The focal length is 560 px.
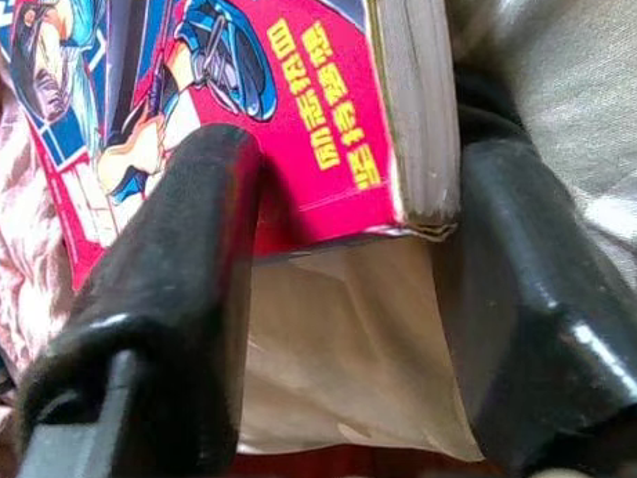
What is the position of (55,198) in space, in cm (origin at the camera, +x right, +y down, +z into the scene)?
(-11.0, -1.7, 23.0)

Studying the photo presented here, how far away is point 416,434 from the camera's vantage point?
14.0 centimetres

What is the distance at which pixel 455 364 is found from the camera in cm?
7.9

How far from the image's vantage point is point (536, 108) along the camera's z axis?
0.079m

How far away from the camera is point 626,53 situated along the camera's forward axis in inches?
2.77

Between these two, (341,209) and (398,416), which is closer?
(341,209)

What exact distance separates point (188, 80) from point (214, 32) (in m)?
0.016

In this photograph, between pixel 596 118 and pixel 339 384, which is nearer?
pixel 596 118

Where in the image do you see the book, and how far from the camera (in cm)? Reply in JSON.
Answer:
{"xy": [238, 44], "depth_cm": 9.8}

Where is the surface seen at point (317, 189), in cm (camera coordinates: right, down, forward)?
(0.0, -0.7, 8.4)

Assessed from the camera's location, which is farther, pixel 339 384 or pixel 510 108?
pixel 339 384

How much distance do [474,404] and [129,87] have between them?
0.115 metres

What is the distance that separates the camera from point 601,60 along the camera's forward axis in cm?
7.2

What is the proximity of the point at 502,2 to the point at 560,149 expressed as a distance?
0.073ft

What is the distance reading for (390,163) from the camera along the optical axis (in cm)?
7.2

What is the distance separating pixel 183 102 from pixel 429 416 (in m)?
0.093

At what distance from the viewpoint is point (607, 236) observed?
0.260 ft

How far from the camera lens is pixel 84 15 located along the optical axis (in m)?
0.157
